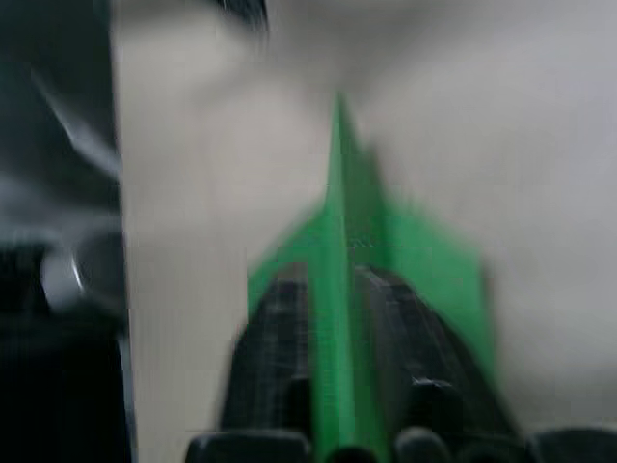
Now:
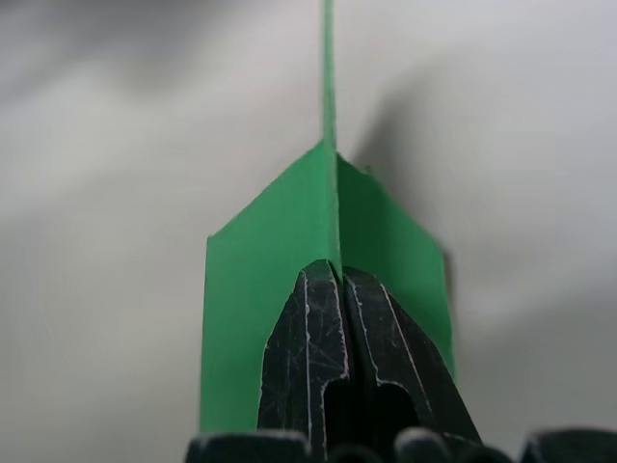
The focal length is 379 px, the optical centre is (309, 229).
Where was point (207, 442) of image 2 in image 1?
on the gripper
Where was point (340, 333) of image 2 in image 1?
on the gripper
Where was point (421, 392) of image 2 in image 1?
on the gripper
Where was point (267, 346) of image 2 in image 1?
on the gripper
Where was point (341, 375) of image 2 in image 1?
on the gripper
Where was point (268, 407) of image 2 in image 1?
on the gripper
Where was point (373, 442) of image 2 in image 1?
on the gripper
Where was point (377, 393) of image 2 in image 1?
on the gripper
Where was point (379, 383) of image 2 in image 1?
on the gripper
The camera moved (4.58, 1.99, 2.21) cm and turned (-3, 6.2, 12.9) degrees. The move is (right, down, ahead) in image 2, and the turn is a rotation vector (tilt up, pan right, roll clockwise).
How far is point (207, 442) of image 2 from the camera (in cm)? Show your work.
In image 1: it moves with the camera, so can't triangulate
Depth by eye: about 4.8 cm
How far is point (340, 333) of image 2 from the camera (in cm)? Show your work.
In image 1: it moves with the camera, so can't triangulate
Depth by eye: about 6.5 cm
